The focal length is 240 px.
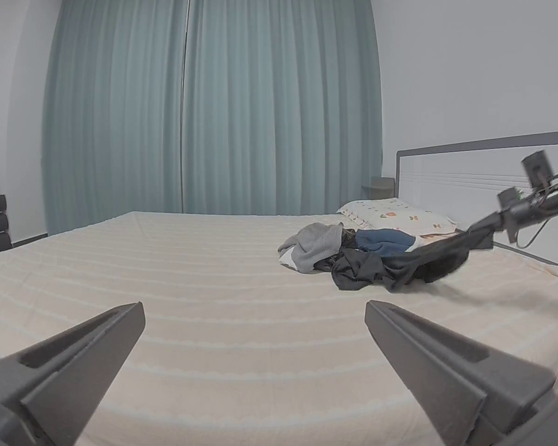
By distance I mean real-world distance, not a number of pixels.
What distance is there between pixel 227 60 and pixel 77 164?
1698 millimetres

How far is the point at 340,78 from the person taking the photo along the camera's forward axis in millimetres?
1767

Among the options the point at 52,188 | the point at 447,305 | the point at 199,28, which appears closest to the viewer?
the point at 447,305

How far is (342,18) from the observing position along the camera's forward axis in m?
1.635

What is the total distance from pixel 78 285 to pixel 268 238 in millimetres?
777

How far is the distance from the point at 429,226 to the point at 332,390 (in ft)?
3.311

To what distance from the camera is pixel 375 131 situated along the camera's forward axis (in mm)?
1885

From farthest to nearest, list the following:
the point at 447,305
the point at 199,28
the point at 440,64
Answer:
the point at 199,28 → the point at 440,64 → the point at 447,305

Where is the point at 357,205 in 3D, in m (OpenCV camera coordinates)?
(0.499, -0.103, 1.501)

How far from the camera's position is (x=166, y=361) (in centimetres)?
35.0

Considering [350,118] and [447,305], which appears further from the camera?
[350,118]

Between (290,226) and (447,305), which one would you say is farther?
(290,226)

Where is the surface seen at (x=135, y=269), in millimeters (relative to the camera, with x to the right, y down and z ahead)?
(-440, 157, 674)

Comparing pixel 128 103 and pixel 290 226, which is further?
pixel 128 103

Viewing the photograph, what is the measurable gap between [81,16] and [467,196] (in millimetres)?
3547

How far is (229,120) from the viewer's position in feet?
5.845

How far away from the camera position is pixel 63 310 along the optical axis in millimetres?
406

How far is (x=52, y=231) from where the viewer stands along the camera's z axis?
1.891 meters

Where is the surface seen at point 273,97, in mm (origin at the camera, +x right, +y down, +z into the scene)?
(-29, -995, 1761)

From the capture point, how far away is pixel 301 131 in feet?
6.023

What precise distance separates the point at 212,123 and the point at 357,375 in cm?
188.4

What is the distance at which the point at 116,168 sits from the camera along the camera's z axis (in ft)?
5.896

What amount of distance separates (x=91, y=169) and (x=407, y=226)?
2469 millimetres
